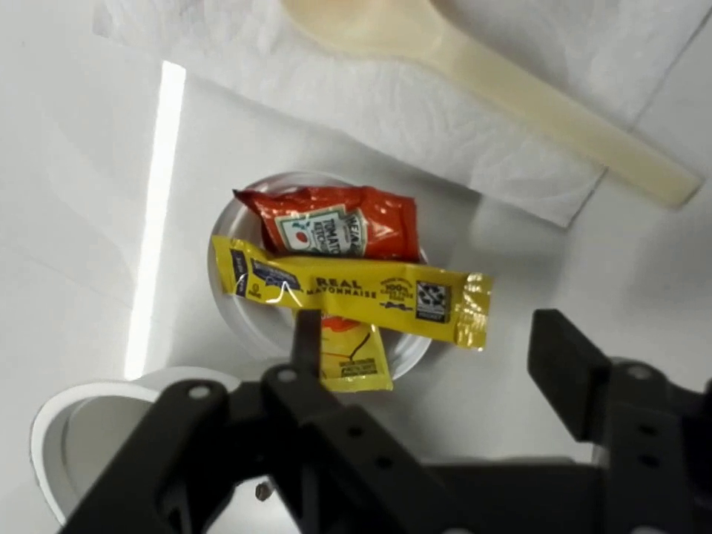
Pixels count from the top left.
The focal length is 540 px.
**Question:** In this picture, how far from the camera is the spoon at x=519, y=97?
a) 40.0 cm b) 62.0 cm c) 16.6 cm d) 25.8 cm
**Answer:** c)

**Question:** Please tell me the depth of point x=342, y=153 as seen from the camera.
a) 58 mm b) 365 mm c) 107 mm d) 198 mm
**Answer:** d)

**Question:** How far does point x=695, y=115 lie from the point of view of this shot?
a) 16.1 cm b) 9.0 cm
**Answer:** a)

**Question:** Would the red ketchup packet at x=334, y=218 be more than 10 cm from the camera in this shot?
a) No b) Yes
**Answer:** b)

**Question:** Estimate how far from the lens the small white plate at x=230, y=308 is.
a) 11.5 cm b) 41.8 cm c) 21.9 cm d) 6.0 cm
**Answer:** c)

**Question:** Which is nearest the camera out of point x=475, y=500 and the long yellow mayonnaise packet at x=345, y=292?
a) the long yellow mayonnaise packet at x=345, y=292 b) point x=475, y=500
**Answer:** b)

